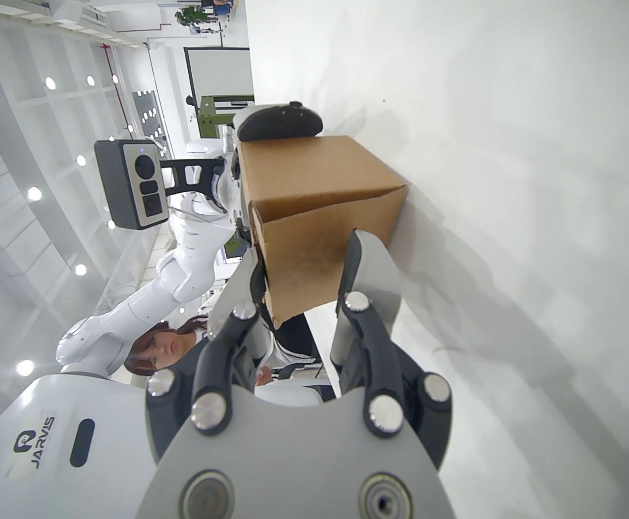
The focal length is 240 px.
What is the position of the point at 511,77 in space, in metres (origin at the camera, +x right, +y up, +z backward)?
(0.061, 0.051, -0.066)

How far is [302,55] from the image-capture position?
0.225m

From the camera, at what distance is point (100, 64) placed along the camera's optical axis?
15.348ft

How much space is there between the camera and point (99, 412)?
0.350 metres

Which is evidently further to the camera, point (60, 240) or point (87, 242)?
point (87, 242)

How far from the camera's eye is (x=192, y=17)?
391.6cm

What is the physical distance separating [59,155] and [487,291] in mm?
6086

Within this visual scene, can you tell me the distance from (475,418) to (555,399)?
4.8 centimetres

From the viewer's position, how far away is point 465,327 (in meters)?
0.103

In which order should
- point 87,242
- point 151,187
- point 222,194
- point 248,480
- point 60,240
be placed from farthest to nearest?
point 87,242 → point 60,240 → point 222,194 → point 151,187 → point 248,480

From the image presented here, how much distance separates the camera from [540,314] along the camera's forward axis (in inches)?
2.80

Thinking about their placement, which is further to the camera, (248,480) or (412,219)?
(412,219)

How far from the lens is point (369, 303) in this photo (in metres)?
0.084

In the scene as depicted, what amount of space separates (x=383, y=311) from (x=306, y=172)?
8.1 centimetres

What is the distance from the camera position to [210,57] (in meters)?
1.222

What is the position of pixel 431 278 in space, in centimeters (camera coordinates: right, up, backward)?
(6.1, -1.7, -11.9)

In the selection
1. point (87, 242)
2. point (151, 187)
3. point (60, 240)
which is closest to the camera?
point (151, 187)

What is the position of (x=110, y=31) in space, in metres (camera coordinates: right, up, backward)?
(-3.833, 4.026, -3.971)

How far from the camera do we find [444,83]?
0.292 feet

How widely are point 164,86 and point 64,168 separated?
2.762 metres

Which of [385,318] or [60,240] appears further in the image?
[60,240]

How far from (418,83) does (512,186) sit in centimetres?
6.2

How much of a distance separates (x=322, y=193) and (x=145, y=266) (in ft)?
22.511
